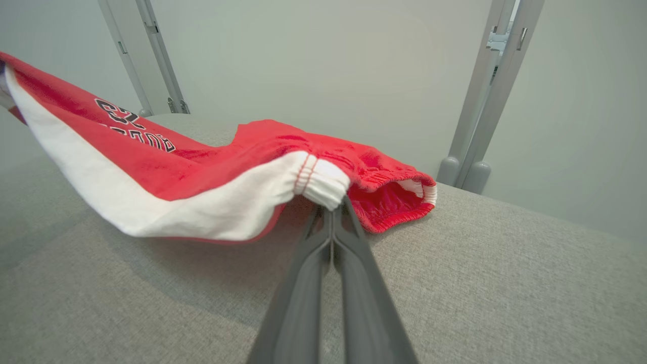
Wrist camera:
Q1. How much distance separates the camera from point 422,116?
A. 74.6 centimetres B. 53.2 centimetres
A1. B. 53.2 centimetres

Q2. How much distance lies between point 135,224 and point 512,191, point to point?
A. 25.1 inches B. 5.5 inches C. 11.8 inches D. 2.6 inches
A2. A. 25.1 inches

